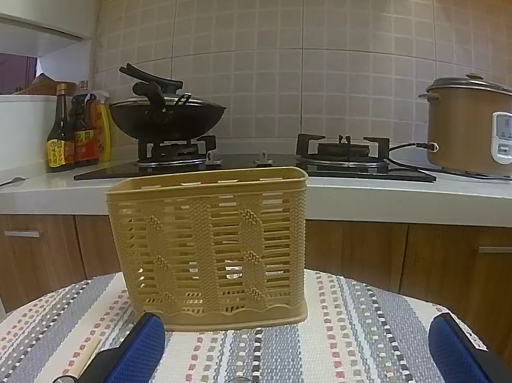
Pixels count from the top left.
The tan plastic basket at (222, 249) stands 14.4 centimeters high.
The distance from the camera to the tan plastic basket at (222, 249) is 28.0 centimeters.
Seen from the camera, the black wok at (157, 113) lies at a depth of 61.6 centimeters.
